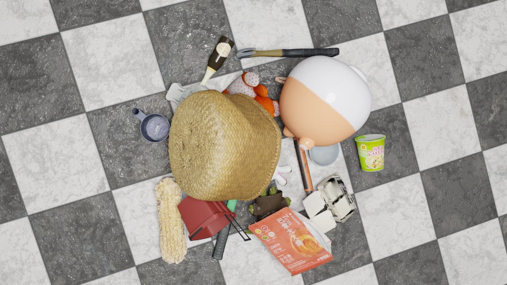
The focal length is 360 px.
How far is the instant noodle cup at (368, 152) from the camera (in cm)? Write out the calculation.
Edge pixels: (369, 134), (369, 171)
Actual size ≈ 12.4 cm
Size in pixels = 171 - 134 = 37 px
Distance = focal length * actual size / size in pixels = 360 * 12.4 / 37 = 120.6 cm
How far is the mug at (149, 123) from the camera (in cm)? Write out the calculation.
Edge pixels: (132, 109), (167, 136)
Actual size ≈ 13.2 cm
Size in pixels = sqrt((167 - 132)^2 + (136 - 109)^2) = 44 px
Distance = focal length * actual size / size in pixels = 360 * 13.2 / 44 = 108.0 cm
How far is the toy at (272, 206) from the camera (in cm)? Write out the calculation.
Edge pixels: (256, 221), (289, 198)
Actual size ≈ 12.8 cm
Size in pixels = sqrt((289 - 256)^2 + (221 - 198)^2) = 40 px
Distance = focal length * actual size / size in pixels = 360 * 12.8 / 40 = 115.2 cm
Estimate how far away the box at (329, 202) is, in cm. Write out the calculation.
Edge pixels: (307, 215), (347, 190)
Actual size ≈ 15.2 cm
Size in pixels = sqrt((347 - 307)^2 + (215 - 190)^2) = 47 px
Distance = focal length * actual size / size in pixels = 360 * 15.2 / 47 = 116.4 cm
